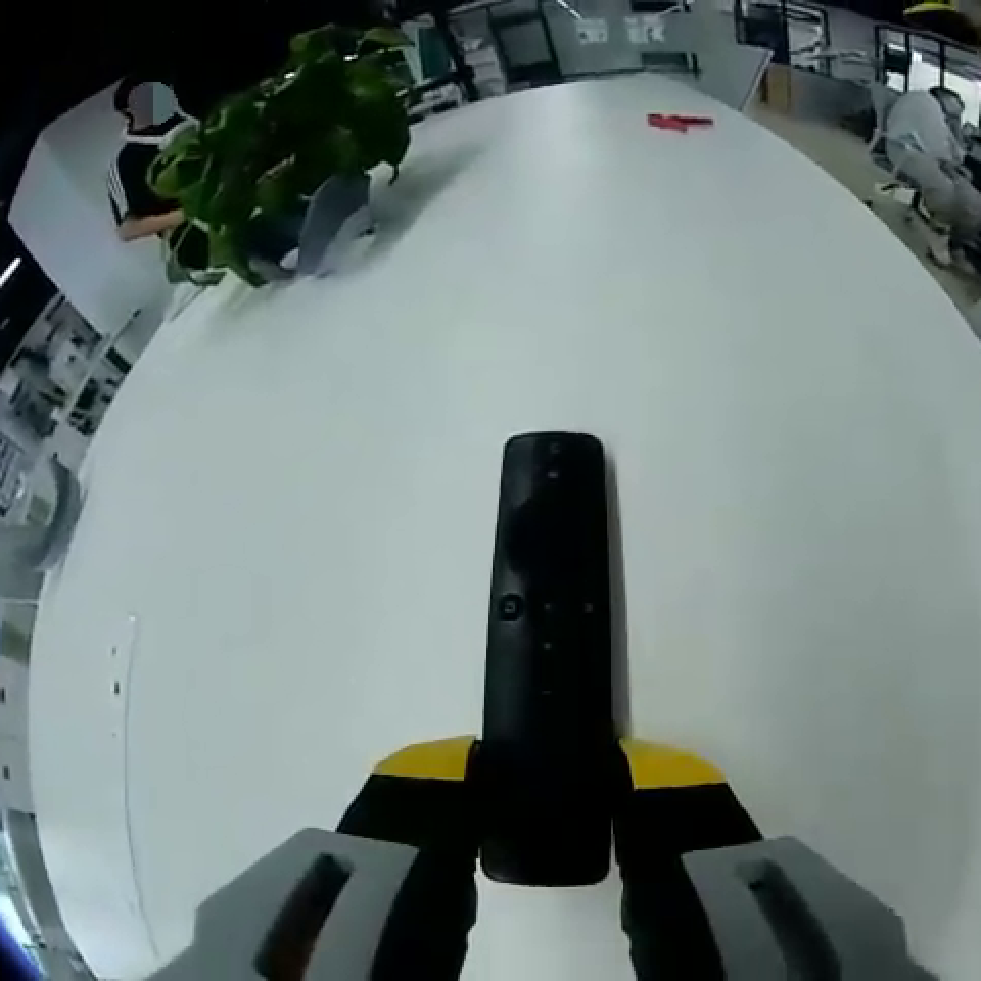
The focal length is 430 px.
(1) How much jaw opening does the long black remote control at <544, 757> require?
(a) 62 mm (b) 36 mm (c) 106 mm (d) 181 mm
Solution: b
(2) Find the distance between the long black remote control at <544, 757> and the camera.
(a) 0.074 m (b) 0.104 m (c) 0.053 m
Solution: b
